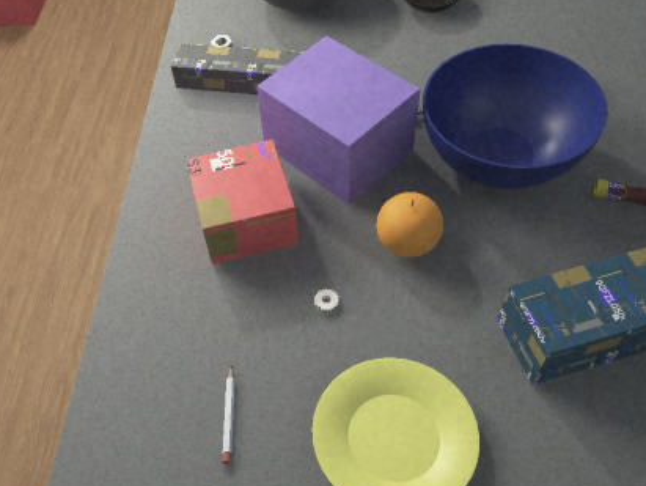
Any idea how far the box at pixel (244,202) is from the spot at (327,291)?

0.128m

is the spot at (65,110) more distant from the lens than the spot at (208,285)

yes

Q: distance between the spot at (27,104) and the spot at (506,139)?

1.534m

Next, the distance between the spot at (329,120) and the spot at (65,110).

1.393m

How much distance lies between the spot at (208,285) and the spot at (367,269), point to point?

0.172m

